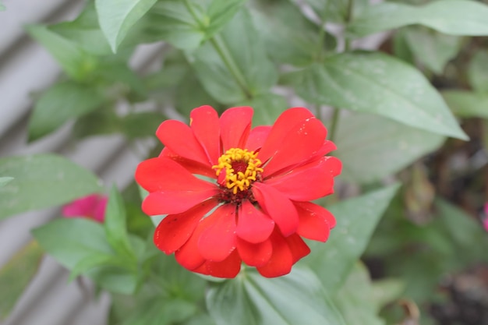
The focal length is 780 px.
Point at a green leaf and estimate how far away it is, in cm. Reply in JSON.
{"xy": [377, 91], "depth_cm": 33.9}
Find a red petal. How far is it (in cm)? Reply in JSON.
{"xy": [168, 177], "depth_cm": 24.8}
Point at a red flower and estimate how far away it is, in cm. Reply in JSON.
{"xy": [240, 190], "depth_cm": 25.5}
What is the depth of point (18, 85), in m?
0.418
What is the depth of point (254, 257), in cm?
23.0
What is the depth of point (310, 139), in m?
0.247
